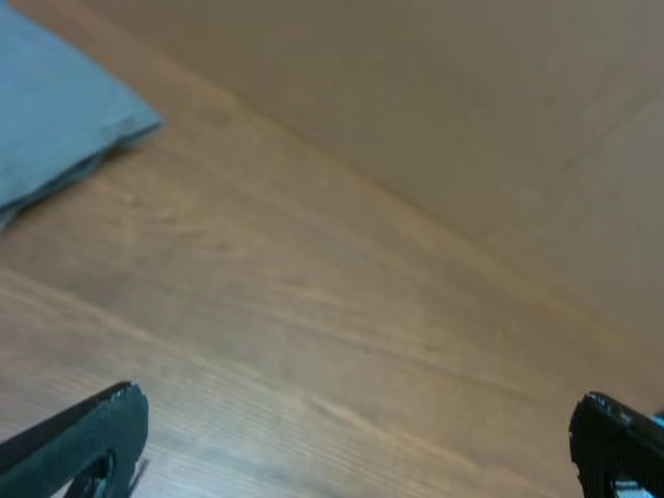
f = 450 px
[INFO] estimated depth of the surface at column 381, row 136: 0.62 m.
[INFO] the surface at column 464, row 311 camera distance: 0.60 m.
[INFO] range to the surface at column 311, row 414: 0.40 m.
[INFO] the surface at column 399, row 57 depth: 0.54 m.
[INFO] the surface at column 39, row 381/the surface at column 238, row 249 closer to camera: The surface at column 39, row 381.
[INFO] the surface at column 126, row 447 distance from lens: 0.09 m.
[INFO] range the surface at column 126, row 447 to the surface at column 238, row 249: 0.38 m.
